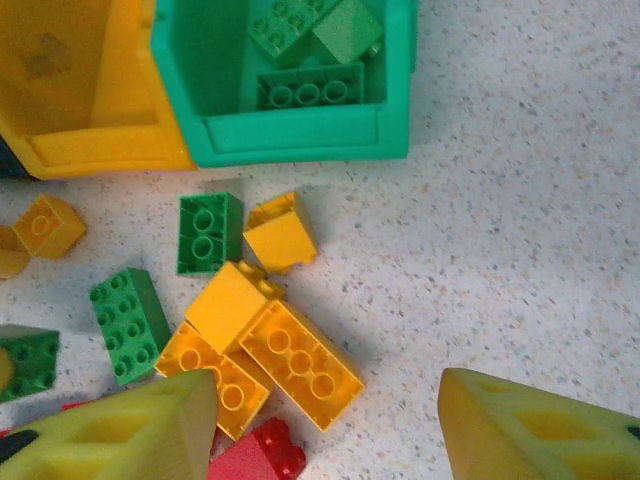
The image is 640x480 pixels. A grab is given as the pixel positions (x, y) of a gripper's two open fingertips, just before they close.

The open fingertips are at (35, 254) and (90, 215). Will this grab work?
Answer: Yes

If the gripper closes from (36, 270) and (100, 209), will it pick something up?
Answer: Yes

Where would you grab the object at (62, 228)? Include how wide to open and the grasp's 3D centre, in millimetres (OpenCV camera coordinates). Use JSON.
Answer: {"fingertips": [[38, 264], [94, 212]], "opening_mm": 56, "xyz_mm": [-179, -4, 272]}

